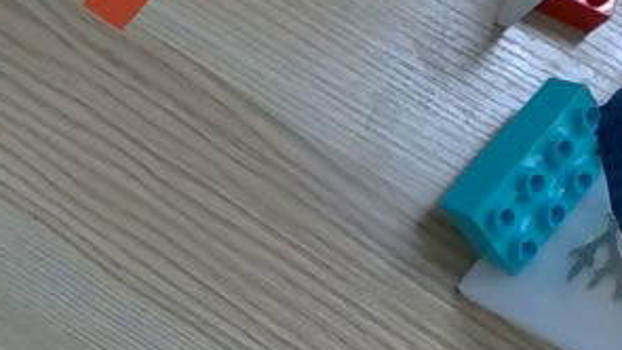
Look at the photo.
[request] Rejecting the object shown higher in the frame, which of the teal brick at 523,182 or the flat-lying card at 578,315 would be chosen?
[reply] The flat-lying card
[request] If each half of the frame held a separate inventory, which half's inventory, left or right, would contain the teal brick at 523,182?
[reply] Right
